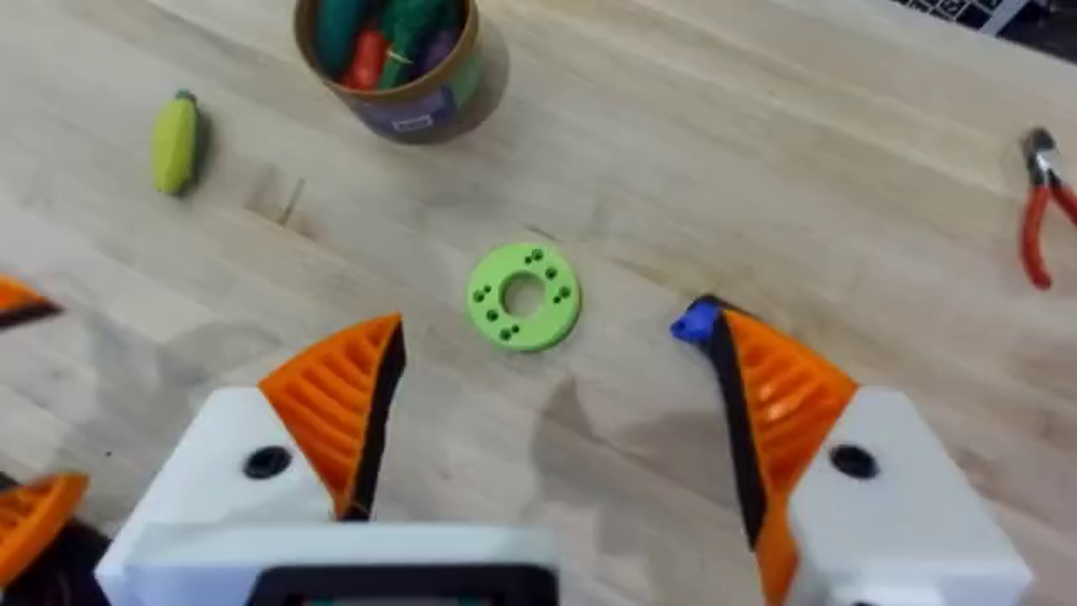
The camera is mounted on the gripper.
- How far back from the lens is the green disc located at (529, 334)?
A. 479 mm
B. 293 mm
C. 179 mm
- A
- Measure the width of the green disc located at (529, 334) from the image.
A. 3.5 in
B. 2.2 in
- A
